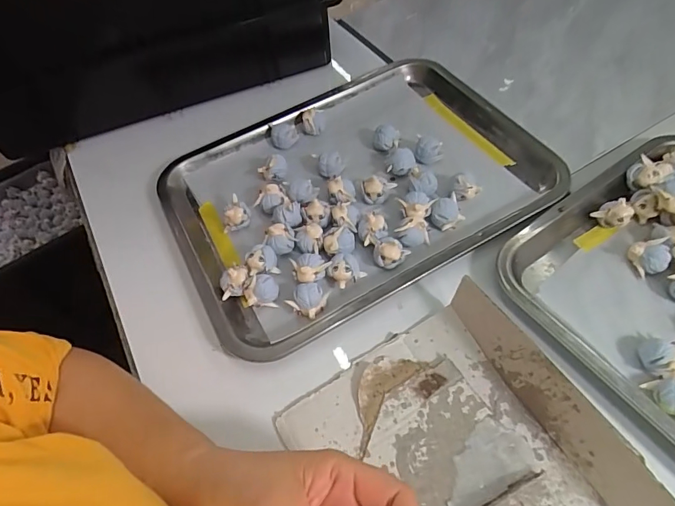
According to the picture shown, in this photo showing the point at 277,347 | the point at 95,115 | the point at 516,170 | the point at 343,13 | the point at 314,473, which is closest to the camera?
the point at 314,473

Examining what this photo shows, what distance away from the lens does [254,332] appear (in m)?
0.37

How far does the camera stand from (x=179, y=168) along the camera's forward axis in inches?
18.43

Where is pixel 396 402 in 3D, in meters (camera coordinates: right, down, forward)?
(0.044, 0.110, 0.322)

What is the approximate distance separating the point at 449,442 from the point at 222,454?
15.5 centimetres

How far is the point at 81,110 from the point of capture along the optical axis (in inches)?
19.49

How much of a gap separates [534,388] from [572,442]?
39 mm

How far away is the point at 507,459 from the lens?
29.4 cm

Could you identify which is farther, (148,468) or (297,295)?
(297,295)

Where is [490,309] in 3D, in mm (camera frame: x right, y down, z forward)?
(111, 41, 317)

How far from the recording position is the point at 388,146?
458mm

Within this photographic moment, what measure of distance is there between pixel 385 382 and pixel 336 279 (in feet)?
0.31

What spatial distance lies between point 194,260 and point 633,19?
2.069ft

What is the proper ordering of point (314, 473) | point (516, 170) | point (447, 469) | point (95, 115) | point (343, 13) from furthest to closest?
1. point (343, 13)
2. point (95, 115)
3. point (516, 170)
4. point (447, 469)
5. point (314, 473)

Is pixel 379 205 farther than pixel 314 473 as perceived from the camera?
Yes

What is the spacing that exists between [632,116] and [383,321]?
1.219ft

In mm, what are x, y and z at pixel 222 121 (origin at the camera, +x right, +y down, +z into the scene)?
(-153, -175, 580)

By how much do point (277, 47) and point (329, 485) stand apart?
20.45 inches

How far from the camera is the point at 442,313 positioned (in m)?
0.36

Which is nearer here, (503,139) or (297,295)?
(297,295)

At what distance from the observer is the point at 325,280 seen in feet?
1.26

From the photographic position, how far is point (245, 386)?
341 mm

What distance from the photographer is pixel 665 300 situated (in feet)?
1.14
